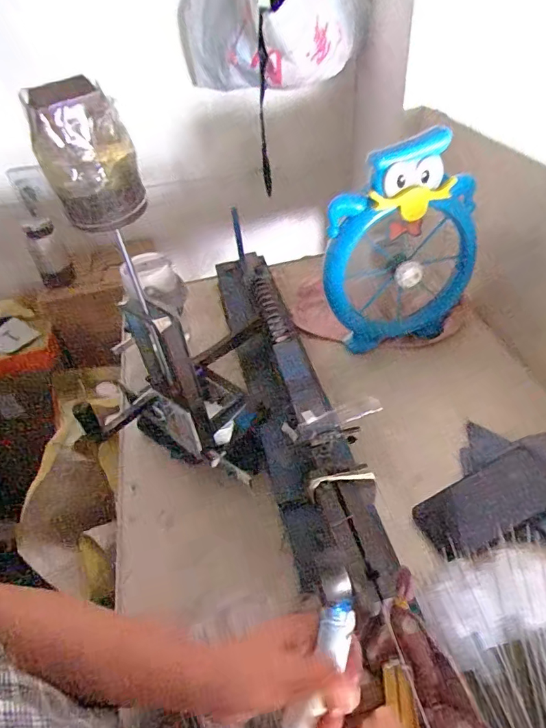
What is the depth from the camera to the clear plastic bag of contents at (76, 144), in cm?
31.3
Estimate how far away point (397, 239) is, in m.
0.64
